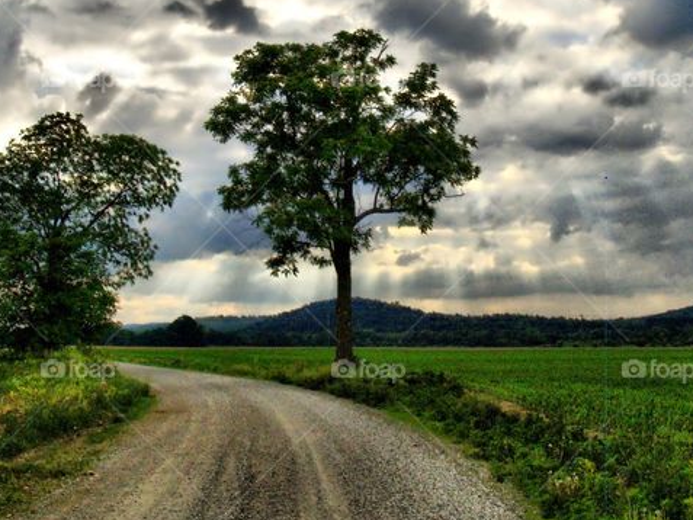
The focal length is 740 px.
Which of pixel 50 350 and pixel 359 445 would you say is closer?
pixel 359 445

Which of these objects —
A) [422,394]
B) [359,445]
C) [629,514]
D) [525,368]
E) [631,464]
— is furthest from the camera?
[525,368]

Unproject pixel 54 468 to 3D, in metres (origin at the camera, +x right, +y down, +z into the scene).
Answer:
(-5.84, 4.09, 15.44)

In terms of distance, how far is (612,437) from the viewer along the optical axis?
17.3m

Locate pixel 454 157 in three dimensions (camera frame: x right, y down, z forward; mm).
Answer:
(5364, -5187, 36942)

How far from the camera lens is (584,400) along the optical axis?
86.4 feet

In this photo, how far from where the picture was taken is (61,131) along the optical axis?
29.5 metres

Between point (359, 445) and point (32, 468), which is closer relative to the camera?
point (32, 468)

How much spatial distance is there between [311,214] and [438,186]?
6.93 m

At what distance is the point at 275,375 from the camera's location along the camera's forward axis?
133ft

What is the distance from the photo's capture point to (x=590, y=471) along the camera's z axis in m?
14.5

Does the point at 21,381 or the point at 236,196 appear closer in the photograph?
the point at 21,381

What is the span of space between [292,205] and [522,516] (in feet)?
74.8

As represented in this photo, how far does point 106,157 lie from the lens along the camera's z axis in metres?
29.8

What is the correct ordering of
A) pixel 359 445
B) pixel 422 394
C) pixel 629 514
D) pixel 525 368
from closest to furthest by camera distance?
pixel 629 514, pixel 359 445, pixel 422 394, pixel 525 368

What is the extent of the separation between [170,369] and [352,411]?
93.7 ft

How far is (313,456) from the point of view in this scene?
1679cm

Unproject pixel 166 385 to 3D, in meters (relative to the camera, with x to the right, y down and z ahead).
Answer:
(-8.24, 5.61, 34.90)

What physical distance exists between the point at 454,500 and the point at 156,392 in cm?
1960

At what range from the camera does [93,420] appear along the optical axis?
21754 millimetres

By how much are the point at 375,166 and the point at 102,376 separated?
51.7 ft

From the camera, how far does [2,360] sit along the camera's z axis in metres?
28.6

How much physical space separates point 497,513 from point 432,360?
60407 millimetres
